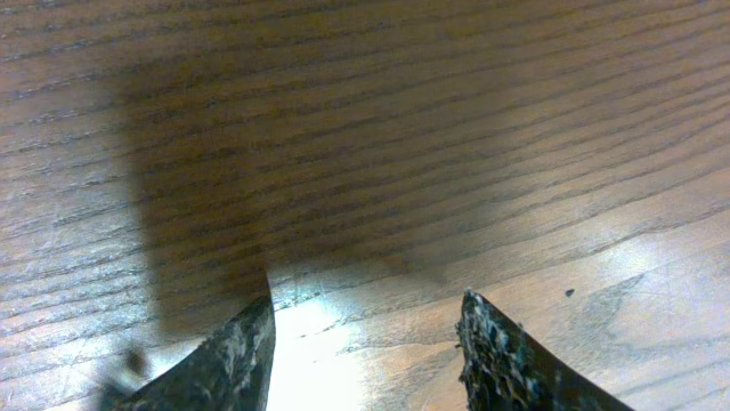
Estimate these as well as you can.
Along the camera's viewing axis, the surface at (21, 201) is 0.08 m out.
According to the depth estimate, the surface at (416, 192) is 0.10 m from the camera.
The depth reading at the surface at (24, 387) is 0.09 m.
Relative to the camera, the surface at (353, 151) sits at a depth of 0.09 m.
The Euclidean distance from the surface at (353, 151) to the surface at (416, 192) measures 0.02 m.
